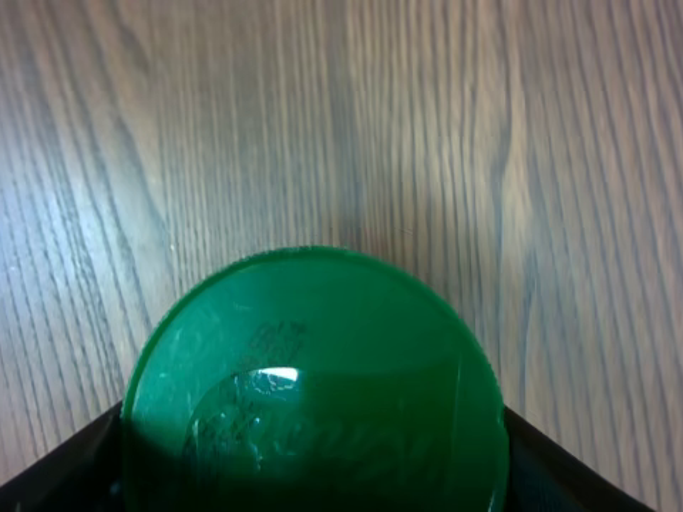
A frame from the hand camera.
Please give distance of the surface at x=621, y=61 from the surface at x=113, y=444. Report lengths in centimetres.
~22.7 centimetres.
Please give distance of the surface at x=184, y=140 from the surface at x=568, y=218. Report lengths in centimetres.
~17.4 centimetres.
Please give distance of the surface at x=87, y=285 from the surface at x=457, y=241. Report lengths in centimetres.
~17.6 centimetres.
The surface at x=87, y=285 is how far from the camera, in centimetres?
~21.7 centimetres.
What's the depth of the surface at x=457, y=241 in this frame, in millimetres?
~205 millimetres.
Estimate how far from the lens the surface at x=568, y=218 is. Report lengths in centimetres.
~20.2 centimetres.
